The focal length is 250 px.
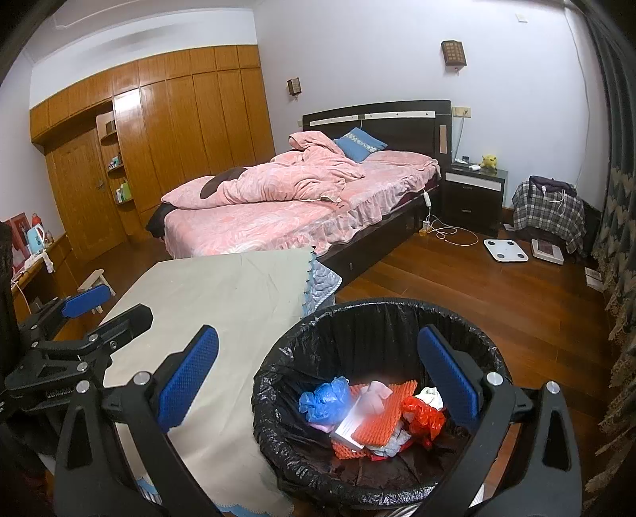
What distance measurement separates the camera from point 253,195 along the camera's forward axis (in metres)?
1.29

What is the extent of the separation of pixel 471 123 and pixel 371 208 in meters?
1.32

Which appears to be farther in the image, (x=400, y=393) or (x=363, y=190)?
(x=363, y=190)

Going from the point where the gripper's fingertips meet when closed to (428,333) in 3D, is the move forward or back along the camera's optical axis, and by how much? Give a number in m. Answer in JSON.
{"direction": "back", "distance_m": 0.032}

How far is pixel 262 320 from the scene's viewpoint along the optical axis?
1.434 ft

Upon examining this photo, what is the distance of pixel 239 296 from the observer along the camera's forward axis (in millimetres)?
512

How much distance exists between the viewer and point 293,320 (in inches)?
17.44

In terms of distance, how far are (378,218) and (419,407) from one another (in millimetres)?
1174

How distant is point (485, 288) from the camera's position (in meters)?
1.09

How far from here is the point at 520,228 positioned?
1.34 m

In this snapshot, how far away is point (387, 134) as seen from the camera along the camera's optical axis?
2.10m

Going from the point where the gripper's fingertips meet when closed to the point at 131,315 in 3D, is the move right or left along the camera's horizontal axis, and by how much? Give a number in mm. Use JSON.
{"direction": "left", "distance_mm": 118}

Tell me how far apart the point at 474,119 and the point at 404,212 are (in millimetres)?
1136

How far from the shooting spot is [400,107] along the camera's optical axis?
1872 millimetres

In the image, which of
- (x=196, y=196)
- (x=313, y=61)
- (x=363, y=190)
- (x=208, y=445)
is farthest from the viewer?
(x=313, y=61)

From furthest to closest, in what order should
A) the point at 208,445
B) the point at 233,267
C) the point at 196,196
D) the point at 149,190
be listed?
the point at 149,190
the point at 196,196
the point at 233,267
the point at 208,445

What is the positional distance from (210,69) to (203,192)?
101.09 inches

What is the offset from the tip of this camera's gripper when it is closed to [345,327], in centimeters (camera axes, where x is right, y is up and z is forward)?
(4.4, -7.9, 27.9)

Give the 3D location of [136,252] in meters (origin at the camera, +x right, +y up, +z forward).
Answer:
(-2.287, 0.105, 2.420)

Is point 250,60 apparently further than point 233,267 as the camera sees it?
Yes

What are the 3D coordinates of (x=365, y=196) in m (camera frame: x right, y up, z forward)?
(0.246, 0.349, 1.266)

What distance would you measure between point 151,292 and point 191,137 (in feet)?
9.96

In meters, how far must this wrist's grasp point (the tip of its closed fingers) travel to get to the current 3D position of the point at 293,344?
0.24

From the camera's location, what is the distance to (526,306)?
0.89 m

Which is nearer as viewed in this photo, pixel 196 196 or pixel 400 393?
pixel 400 393

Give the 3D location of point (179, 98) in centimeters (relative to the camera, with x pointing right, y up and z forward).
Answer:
(-187.6, 217.5, 232.0)

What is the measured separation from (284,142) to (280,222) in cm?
291.6
